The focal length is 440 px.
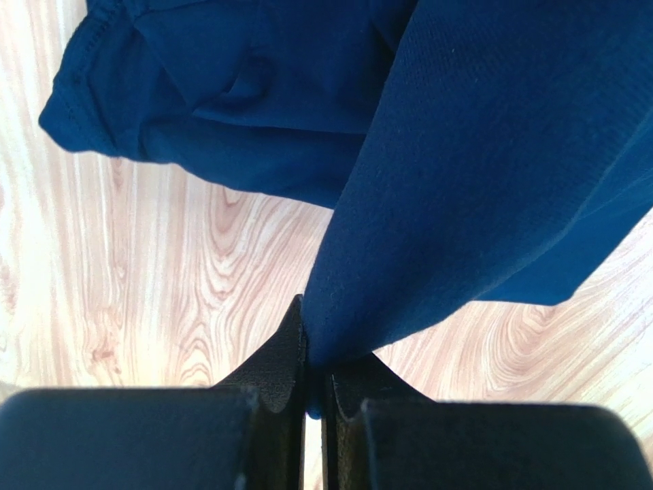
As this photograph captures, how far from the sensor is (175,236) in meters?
0.28

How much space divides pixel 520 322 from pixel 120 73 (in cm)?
26.2

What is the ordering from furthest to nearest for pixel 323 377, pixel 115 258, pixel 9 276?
1. pixel 9 276
2. pixel 115 258
3. pixel 323 377

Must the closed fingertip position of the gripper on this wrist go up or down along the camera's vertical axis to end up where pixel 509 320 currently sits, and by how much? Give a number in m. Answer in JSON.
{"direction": "down", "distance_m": 0.026}

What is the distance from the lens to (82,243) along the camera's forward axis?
290 millimetres

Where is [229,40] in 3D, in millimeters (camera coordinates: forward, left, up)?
(190, 42, 88)

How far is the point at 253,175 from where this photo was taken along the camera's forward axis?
224 mm

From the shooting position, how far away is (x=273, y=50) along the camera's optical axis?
19.2 cm

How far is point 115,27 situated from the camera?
0.20 metres

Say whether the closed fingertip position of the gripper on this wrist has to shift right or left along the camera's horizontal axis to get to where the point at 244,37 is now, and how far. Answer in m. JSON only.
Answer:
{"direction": "left", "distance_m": 0.032}

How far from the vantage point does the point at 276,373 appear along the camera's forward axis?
0.08m

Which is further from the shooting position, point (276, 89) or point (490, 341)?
point (490, 341)

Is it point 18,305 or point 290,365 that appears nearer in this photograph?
point 290,365

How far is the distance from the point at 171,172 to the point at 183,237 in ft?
0.15

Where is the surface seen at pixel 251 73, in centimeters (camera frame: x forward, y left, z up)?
(19.7, 3.4, 7.7)

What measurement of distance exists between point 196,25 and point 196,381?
27.4 cm

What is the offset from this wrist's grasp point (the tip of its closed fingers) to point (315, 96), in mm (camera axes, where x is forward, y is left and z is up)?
(48, 2, 86)

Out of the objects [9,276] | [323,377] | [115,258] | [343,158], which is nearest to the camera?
[323,377]

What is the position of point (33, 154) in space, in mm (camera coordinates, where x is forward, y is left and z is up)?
(255, 172, 53)

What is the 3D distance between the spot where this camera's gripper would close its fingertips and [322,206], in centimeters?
10.6

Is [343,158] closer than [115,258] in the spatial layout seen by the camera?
Yes

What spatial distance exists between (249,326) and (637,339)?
0.813 feet

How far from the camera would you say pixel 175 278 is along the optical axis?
0.971 feet

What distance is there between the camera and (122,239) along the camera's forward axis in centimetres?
28.3

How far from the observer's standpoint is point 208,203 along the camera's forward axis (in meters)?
0.26

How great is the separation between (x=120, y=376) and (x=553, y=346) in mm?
338

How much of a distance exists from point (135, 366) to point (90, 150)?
20.0 cm
